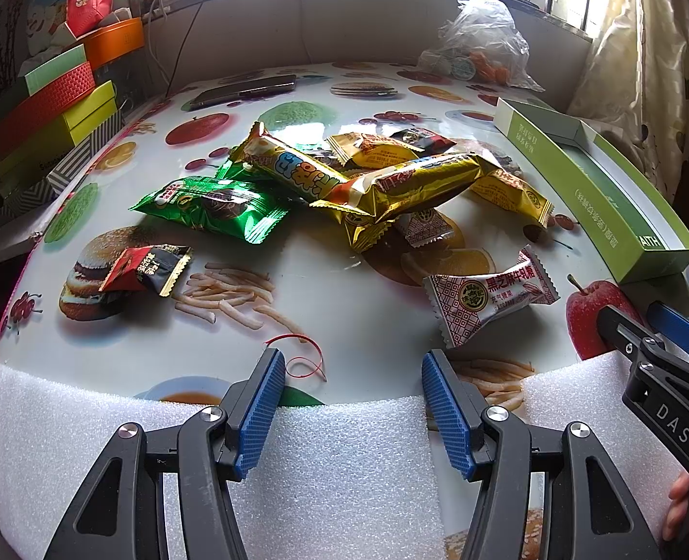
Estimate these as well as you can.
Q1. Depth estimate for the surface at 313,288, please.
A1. Somewhere near 15.1 centimetres.

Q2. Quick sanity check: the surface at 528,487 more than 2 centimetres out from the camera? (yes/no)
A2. yes

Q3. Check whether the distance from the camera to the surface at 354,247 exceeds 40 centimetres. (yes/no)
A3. no

